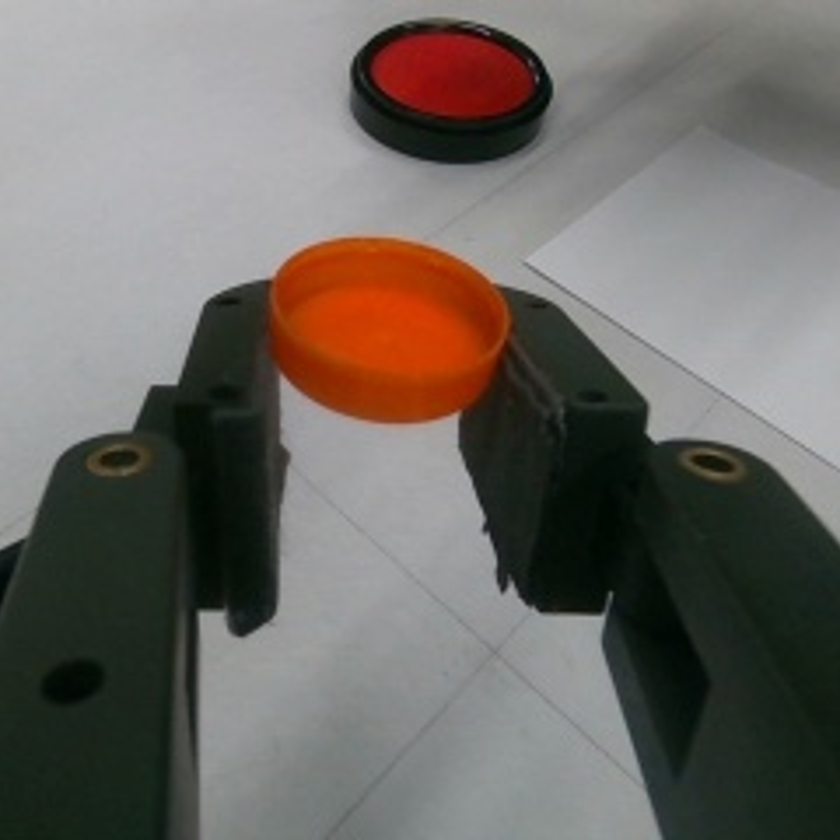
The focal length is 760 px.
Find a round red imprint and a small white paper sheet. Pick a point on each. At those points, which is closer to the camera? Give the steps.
Round red imprint: pixel (449, 75), depth ~ 25.7 cm
Small white paper sheet: pixel (834, 309), depth ~ 21.5 cm
Depths: 21.5 < 25.7
Closer: small white paper sheet
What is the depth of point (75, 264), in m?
0.213
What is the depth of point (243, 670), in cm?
14.8
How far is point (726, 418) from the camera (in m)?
0.191
